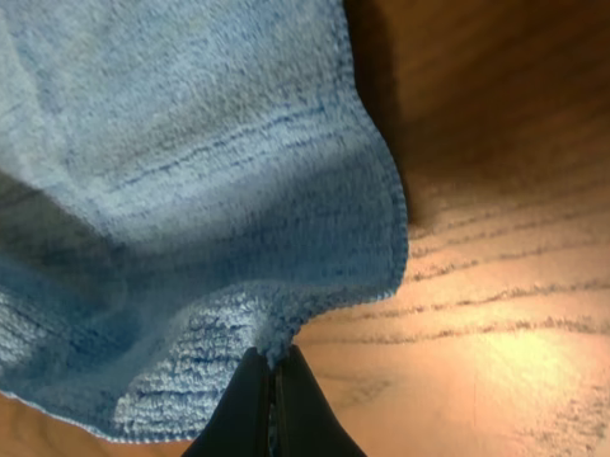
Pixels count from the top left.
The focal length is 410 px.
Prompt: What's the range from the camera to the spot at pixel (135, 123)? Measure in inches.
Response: Approx. 6 inches.

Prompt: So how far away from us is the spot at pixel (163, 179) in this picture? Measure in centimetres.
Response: Approx. 16 centimetres.

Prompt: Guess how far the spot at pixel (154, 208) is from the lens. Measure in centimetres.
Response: Approx. 17 centimetres.

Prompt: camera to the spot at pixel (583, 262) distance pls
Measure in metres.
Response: Approx. 0.10 metres.

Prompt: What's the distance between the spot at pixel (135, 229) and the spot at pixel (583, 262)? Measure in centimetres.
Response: Approx. 16 centimetres.

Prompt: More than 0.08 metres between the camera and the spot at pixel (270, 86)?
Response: Yes.

